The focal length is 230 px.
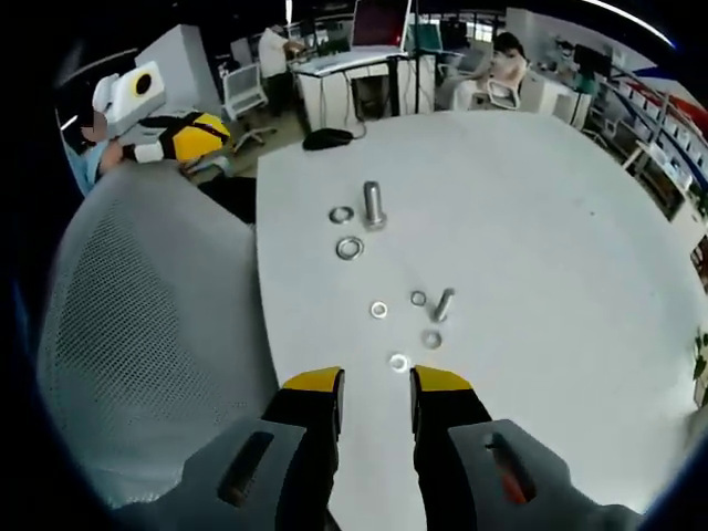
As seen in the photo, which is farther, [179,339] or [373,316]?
[373,316]

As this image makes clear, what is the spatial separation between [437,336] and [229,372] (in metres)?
0.224

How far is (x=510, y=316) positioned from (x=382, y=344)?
0.480 feet

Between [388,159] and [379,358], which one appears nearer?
[379,358]

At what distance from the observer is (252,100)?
1.895 m

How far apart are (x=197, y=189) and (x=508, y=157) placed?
0.573 metres

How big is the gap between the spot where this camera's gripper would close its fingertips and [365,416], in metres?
0.106

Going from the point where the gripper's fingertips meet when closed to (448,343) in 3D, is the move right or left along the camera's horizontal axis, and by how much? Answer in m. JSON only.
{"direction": "right", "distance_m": 0.069}

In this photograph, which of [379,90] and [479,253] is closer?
[479,253]

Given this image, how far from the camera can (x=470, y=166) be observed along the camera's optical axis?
383 millimetres

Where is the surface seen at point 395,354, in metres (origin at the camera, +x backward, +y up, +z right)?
(-0.218, -0.088, 0.026)

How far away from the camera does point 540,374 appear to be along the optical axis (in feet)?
0.596

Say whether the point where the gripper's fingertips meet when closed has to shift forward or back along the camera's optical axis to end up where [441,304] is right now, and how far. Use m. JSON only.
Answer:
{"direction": "forward", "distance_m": 0.075}

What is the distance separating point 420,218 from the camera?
31.5cm

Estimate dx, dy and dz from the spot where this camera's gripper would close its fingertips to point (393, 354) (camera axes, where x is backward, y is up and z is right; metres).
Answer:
(-0.091, -0.033, 0.013)

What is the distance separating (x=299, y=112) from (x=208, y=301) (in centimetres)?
360.5

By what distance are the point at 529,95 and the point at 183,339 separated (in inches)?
148.98

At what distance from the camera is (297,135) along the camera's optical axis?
7.689 ft

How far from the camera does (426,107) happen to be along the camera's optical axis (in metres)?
1.840

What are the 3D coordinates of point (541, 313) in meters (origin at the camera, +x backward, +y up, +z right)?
(-0.219, -0.058, 0.205)

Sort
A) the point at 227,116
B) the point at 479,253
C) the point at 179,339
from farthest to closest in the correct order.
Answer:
the point at 227,116, the point at 479,253, the point at 179,339

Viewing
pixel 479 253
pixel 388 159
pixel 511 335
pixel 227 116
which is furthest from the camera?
pixel 227 116

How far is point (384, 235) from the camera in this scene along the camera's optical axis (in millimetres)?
303

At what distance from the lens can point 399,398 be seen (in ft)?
0.635

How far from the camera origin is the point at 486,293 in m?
0.243

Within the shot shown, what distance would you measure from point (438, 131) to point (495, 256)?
0.370 m

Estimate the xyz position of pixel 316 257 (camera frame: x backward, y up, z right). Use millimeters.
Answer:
(-294, 10, -66)
